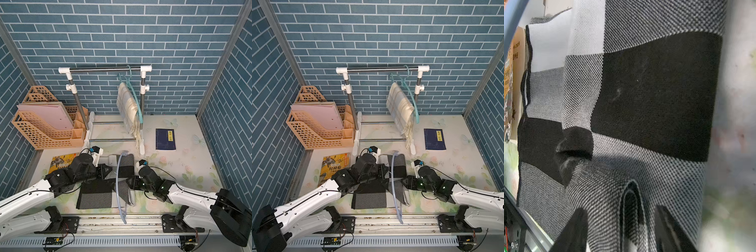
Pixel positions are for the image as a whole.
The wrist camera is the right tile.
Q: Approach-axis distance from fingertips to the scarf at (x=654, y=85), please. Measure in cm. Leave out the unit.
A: 6.0
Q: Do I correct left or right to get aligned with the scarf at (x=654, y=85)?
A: right
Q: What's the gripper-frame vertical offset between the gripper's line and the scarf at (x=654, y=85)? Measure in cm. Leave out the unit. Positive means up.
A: 5.1
